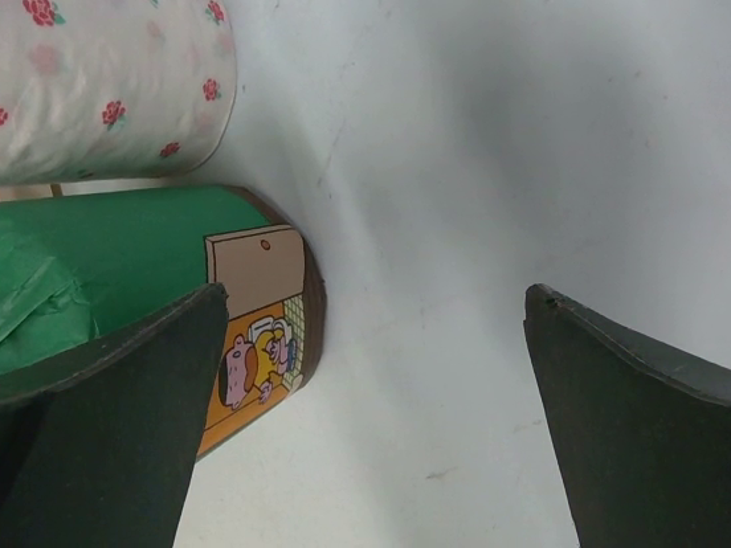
| the white roll at x=94, y=68 lateral position vs fingertips | 3.7 inches to the left |
| the white roll at x=94, y=68 forward offset from the jaw tips along the tool axis | 2.7 inches |
